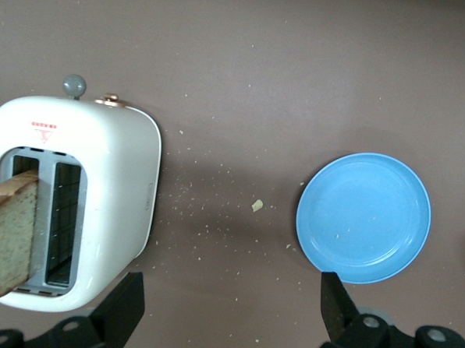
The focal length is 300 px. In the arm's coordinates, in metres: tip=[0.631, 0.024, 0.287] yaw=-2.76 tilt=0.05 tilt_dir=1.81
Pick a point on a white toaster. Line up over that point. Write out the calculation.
White toaster: at (101, 200)
Where the gripper would land: (247, 178)
Gap right in the image ~ -0.139 m
Gap up in the image ~ 0.011 m, after correcting for the viewing angle (in raw pixels, the point is below the landing spot)
Image right, in the arm's axes = (cos(yaw), sin(yaw)) = (cos(-2.76), sin(-2.76)) = (-0.928, -0.372)
Image up, in the arm's axes = (-sin(yaw), cos(yaw)) = (0.372, -0.928)
Move = gap right * image right + gap up * image up = -0.139 * (-0.928, -0.372) + 0.011 * (0.372, -0.928) = (0.133, 0.042) m
New position = tip + move = (0.631, 0.024) + (0.133, 0.042) = (0.764, 0.066) m
Length of the move = sqrt(0.133**2 + 0.042**2) = 0.139 m
Lined up already (within 0.02 m)? 0.139 >= 0.02, so no
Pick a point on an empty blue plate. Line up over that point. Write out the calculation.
Empty blue plate: at (363, 216)
Where the gripper would land: (247, 178)
Gap right in the image ~ 0.177 m
Gap up in the image ~ -0.061 m
Image right, in the arm's axes = (cos(yaw), sin(yaw)) = (cos(-2.76), sin(-2.76)) = (-0.928, -0.372)
Image up, in the arm's axes = (-sin(yaw), cos(yaw)) = (0.372, -0.928)
Move = gap right * image right + gap up * image up = 0.177 * (-0.928, -0.372) + (-0.061) * (0.372, -0.928) = (-0.187, -0.009) m
New position = tip + move = (0.631, 0.024) + (-0.187, -0.009) = (0.444, 0.015) m
Length of the move = sqrt((-0.187)**2 + (-0.009)**2) = 0.187 m
Lined up already (within 0.02 m)? 0.187 >= 0.02, so no
